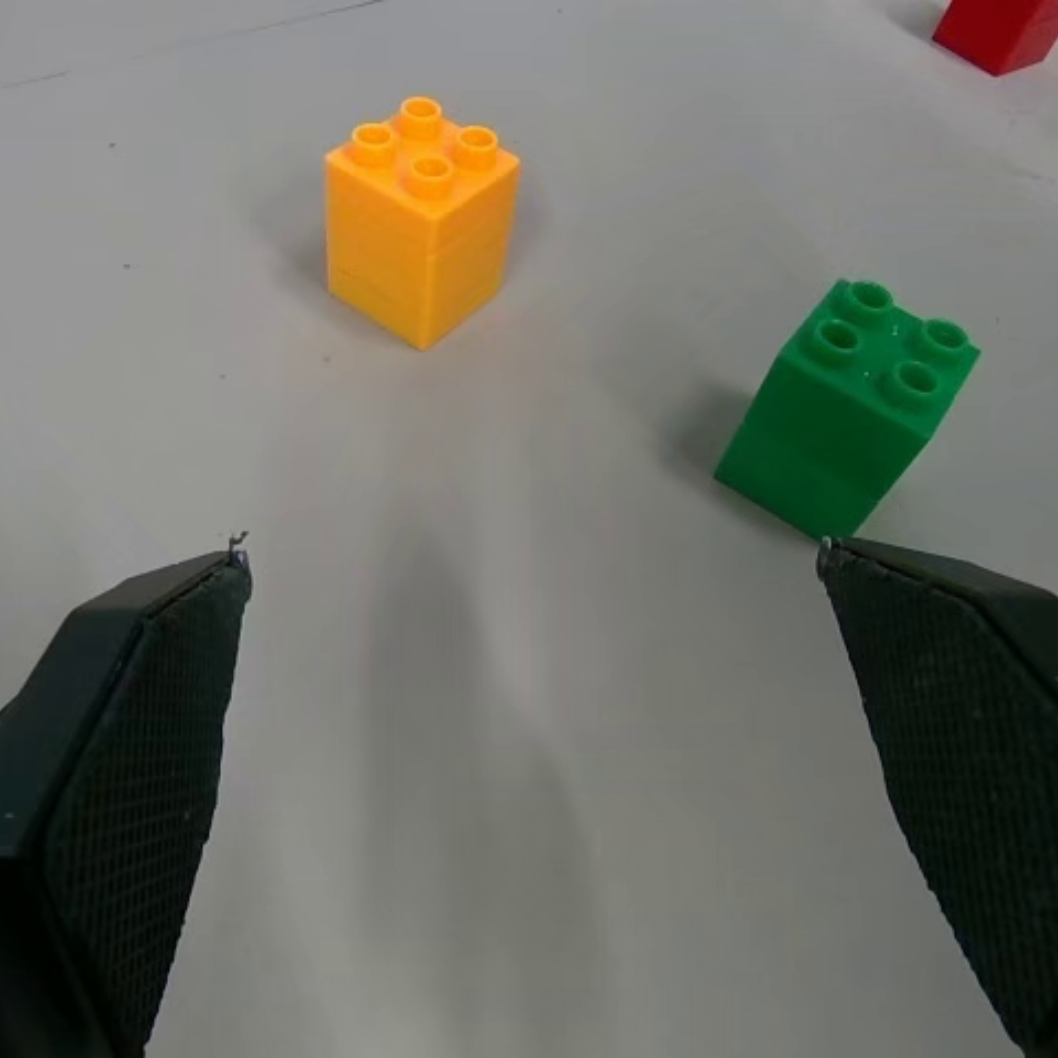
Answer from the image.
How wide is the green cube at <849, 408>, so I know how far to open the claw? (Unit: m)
0.030 m.

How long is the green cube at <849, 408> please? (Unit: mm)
47 mm.

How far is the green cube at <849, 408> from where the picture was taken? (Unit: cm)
15.7 cm.

